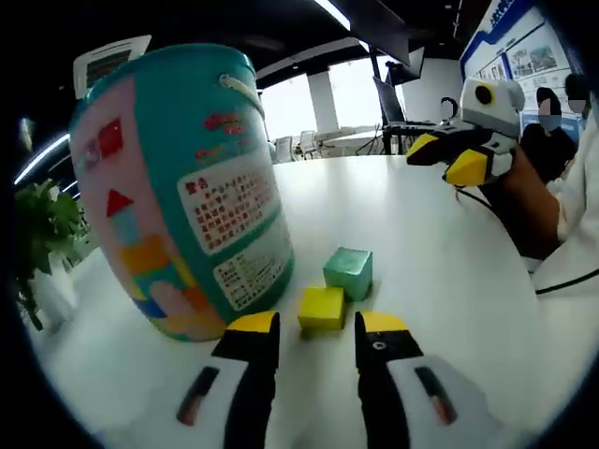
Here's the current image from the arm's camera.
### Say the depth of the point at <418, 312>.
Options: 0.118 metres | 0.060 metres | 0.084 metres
0.118 metres

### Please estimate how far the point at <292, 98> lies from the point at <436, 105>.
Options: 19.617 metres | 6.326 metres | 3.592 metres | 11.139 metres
3.592 metres

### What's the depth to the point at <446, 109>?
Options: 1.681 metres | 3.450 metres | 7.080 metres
1.681 metres

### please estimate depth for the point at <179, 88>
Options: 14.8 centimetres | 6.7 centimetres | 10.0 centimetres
6.7 centimetres

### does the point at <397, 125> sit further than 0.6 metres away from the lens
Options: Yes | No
Yes

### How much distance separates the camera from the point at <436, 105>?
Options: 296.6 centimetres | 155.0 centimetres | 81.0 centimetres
296.6 centimetres

